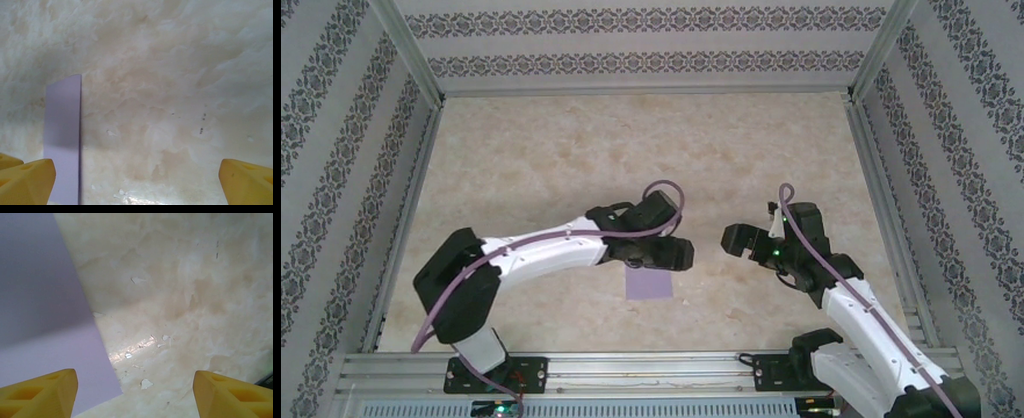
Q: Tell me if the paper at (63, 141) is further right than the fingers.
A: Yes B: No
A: B: No
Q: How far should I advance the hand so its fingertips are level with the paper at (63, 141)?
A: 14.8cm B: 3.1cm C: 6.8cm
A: A: 14.8cm
